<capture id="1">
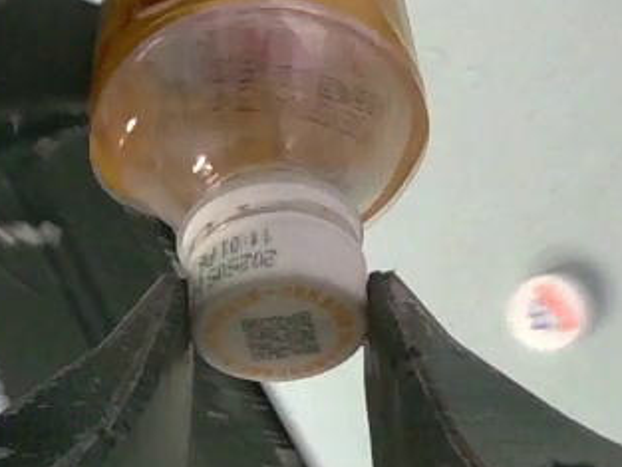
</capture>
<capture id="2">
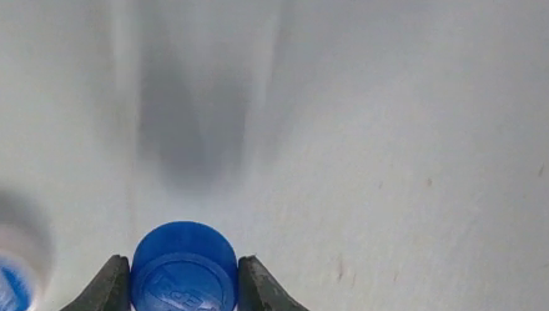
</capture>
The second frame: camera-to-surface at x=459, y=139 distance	16.2 centimetres.
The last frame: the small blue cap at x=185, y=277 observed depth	13.2 centimetres.
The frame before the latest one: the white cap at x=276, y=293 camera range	12.8 centimetres.
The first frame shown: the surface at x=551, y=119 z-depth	38.3 centimetres.
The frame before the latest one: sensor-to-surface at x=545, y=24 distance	39.2 centimetres.
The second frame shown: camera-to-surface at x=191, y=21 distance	14.5 centimetres.
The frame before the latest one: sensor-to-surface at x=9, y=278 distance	44.7 centimetres.
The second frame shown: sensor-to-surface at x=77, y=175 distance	15.9 centimetres.
